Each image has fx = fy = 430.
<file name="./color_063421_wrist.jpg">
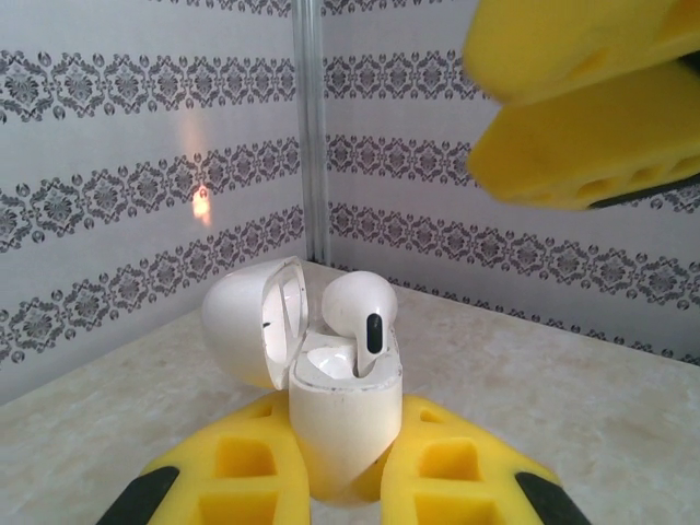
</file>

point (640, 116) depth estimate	0.10 meters
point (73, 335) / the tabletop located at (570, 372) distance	0.63 meters
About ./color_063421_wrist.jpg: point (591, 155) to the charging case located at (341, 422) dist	0.08 meters
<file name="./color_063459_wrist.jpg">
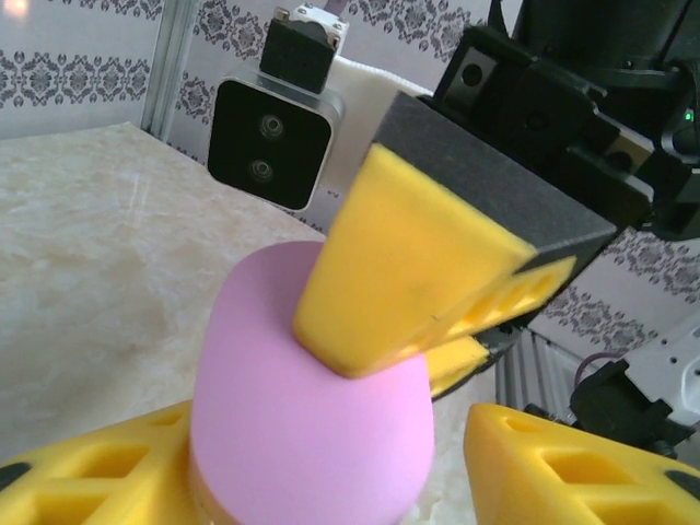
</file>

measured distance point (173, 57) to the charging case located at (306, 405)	0.81 meters
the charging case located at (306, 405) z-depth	0.07 meters
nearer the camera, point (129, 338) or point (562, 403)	Point (129, 338)
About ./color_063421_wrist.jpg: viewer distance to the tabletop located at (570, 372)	0.52 meters
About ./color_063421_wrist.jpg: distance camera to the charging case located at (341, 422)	0.07 meters
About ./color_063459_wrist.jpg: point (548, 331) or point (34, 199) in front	Point (34, 199)
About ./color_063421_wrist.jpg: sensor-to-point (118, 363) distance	0.56 meters
